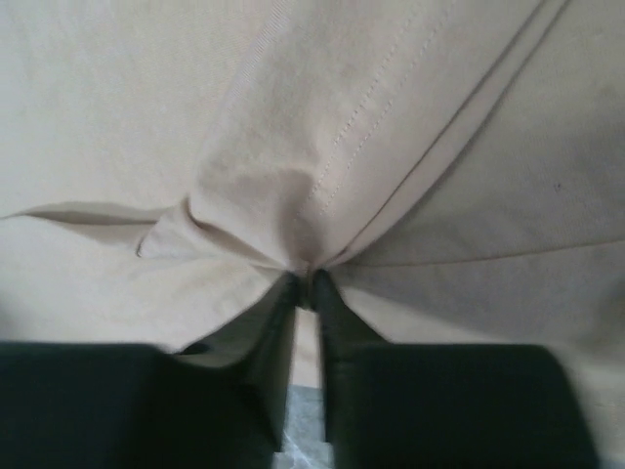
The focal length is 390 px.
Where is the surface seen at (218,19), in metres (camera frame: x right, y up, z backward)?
(-0.035, 0.072, -0.129)

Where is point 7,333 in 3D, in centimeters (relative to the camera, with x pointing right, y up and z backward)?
(-32.8, -10.6, -39.8)

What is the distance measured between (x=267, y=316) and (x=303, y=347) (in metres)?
0.095

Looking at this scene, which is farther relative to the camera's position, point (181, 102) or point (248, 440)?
point (181, 102)

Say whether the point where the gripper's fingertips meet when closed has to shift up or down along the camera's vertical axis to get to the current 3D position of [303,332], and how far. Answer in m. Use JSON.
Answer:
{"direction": "down", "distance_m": 0.029}

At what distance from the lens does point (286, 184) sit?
0.139 metres

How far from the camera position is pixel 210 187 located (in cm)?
14.8

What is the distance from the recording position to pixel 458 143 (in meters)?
0.111

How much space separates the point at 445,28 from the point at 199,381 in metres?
0.102

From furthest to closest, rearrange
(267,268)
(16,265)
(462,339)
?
(16,265) → (267,268) → (462,339)

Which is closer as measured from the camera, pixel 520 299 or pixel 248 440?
pixel 248 440

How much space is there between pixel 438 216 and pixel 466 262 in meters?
0.019

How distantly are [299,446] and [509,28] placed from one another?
0.243m

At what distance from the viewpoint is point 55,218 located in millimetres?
240

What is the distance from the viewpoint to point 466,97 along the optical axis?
104mm

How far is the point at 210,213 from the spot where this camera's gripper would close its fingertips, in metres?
0.046

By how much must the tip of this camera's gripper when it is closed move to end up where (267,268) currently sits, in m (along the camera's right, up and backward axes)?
(-0.018, 0.003, -0.019)

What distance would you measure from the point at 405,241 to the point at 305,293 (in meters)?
0.044

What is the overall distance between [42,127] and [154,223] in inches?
3.19

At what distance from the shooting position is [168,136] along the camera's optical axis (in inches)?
6.45

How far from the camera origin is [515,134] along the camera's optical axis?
106 mm

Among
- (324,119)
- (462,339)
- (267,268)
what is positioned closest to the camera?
(324,119)

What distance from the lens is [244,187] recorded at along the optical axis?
0.470 feet

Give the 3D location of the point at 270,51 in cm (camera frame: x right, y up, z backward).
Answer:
(-1.6, 5.7, -12.1)

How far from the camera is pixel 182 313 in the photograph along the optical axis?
0.226 m

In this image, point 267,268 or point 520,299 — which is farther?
point 267,268

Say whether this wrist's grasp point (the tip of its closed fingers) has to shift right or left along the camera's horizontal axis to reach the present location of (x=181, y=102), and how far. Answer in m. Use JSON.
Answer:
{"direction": "left", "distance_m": 0.050}
